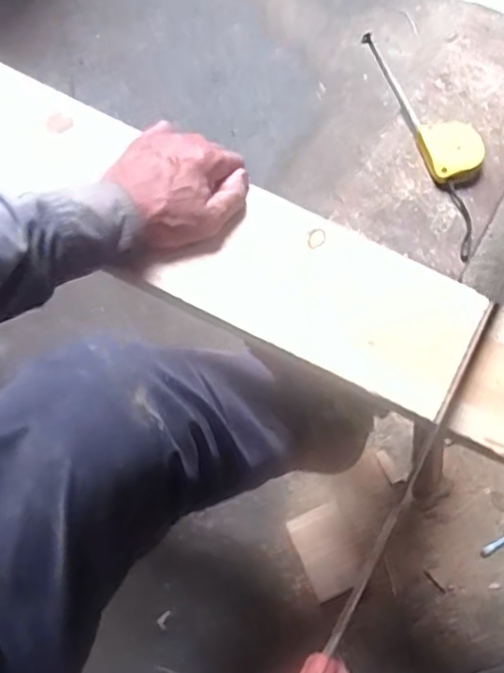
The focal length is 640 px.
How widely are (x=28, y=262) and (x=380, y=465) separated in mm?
651

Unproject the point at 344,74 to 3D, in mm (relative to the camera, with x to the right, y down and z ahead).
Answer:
(193, -522, 1321)

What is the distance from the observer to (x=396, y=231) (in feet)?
1.941

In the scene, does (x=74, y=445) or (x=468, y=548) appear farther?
(x=468, y=548)

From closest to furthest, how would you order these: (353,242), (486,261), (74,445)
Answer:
(74,445) < (353,242) < (486,261)

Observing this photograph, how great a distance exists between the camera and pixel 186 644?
84.9 centimetres

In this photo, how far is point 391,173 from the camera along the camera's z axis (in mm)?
617

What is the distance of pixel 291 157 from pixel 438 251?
713mm

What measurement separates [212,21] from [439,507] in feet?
3.510

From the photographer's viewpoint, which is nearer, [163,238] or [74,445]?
[74,445]

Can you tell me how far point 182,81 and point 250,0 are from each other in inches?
11.26

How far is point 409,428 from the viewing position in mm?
993

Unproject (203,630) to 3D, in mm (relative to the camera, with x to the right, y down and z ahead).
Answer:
(-63, 398, 858)

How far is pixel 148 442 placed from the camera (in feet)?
1.191

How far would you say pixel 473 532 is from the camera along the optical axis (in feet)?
3.007

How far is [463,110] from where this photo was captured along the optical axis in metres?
0.653

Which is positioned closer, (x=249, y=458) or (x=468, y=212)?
(x=249, y=458)

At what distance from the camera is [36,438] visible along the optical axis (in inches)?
13.80

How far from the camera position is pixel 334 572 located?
876 mm

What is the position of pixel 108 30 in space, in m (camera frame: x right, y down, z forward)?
(-0.268, -0.592, 1.358)

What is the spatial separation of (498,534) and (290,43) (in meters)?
1.057

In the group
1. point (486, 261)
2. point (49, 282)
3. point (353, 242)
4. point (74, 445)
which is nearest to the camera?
point (74, 445)

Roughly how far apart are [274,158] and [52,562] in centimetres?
99.9
